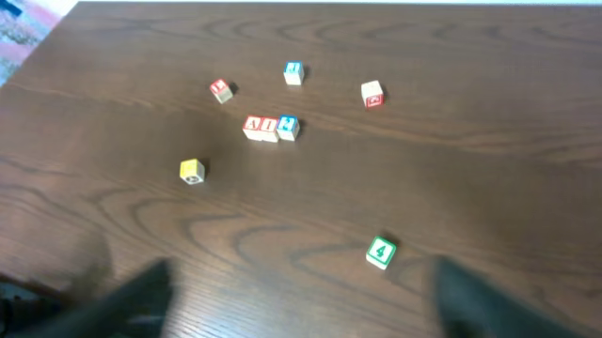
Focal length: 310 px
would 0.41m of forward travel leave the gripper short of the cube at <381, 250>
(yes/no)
No.
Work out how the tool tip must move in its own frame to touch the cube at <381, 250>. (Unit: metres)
Right 0.107m, then down 0.192m, then forward 0.246m.
